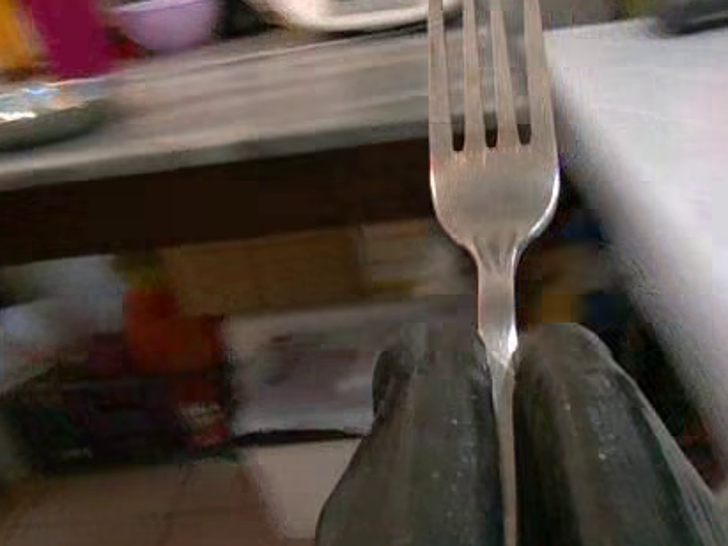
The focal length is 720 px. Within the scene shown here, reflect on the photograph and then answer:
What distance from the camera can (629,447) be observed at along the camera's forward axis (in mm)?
64

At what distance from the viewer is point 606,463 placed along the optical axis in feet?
0.20

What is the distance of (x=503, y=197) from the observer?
0.12 metres

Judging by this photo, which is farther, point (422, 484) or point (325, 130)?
point (325, 130)

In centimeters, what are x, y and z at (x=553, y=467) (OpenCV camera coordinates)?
(1.8, 1.8, 6.6)

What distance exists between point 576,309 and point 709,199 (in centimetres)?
60.7

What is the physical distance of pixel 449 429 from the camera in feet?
0.23

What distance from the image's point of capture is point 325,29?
93.0 centimetres

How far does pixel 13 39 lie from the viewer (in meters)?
1.03

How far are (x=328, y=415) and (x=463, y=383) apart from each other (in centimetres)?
96.2

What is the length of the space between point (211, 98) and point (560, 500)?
0.73m

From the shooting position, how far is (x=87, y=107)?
27.32 inches

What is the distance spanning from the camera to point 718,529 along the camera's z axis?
6.0 cm

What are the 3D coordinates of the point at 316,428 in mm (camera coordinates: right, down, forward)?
(-67, 217, 1017)

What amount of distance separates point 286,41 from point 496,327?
3.166ft

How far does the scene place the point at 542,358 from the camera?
82mm

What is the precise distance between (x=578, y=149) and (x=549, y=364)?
445 millimetres

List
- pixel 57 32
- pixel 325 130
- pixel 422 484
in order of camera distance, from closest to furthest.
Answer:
pixel 422 484, pixel 325 130, pixel 57 32

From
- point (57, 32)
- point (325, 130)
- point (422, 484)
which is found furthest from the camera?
point (57, 32)

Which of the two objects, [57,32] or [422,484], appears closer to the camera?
[422,484]

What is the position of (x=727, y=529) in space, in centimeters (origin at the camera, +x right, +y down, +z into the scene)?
(3.2, 2.3, 6.1)

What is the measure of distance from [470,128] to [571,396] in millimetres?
70
